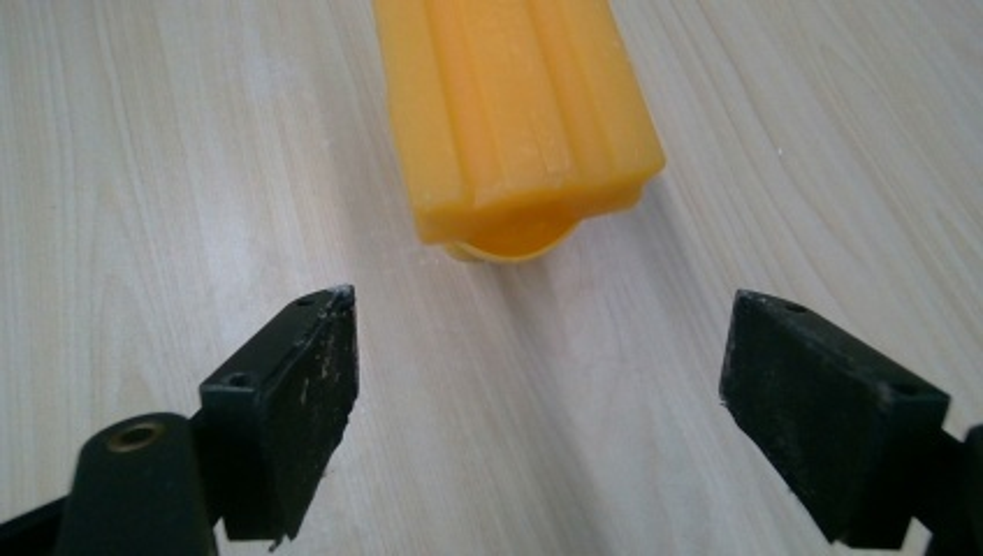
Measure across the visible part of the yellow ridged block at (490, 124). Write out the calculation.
Actual span ≈ 7.0 cm
Edges: (396, 138), (643, 102)
Apparent span = √((643 - 396)² + (138 - 102)²) = 250 px
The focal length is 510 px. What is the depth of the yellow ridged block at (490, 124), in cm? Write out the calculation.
Depth = focal length · actual span / apparent span = 510 · 7.0 / 250 = 14.3 cm
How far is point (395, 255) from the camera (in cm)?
21.7
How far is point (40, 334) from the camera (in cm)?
20.1
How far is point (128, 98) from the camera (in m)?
0.233
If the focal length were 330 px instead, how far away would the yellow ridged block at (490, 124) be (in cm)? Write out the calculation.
Depth = focal length · actual span / apparent span = 330 · 7.0 / 250 = 9.2 cm
